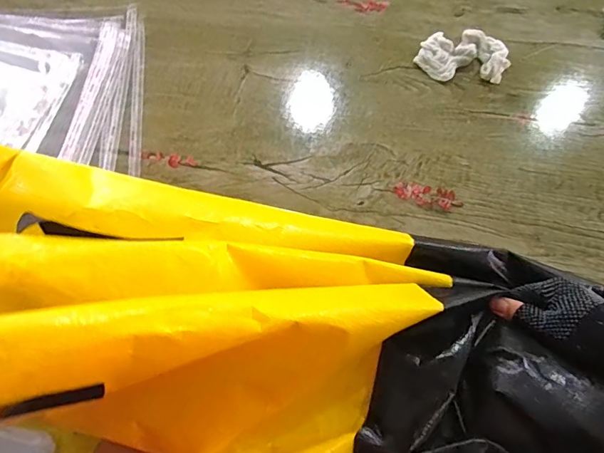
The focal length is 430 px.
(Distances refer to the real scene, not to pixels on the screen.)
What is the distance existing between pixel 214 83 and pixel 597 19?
517 mm

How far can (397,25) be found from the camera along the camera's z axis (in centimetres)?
56.8

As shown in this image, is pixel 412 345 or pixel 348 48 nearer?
pixel 412 345

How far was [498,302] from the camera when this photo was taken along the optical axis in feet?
1.33

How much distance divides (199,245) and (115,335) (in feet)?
0.31

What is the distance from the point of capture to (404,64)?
0.55 metres

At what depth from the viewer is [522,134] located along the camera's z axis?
51.1 cm

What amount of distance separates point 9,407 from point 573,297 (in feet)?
1.40

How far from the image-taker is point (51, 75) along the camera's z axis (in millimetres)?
523

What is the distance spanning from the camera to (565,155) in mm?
500

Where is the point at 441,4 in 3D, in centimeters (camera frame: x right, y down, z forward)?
(18.7, -29.8, 58.2)

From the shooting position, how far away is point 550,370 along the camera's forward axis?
358mm

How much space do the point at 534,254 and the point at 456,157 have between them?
135 millimetres

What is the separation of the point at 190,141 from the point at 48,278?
257 millimetres

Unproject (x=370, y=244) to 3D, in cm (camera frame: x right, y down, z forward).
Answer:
(6.6, 1.8, 41.8)

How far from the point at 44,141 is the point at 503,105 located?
542 millimetres

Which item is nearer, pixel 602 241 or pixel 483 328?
pixel 483 328

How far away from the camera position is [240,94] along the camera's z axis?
0.52 meters

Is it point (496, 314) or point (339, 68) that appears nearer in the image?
point (496, 314)

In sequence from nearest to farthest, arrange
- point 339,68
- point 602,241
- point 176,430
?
point 176,430
point 602,241
point 339,68

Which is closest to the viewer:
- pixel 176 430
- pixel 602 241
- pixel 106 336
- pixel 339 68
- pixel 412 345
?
pixel 106 336

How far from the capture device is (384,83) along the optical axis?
0.54 metres

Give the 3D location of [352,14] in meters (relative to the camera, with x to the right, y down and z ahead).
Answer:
(0.067, -0.280, 0.572)
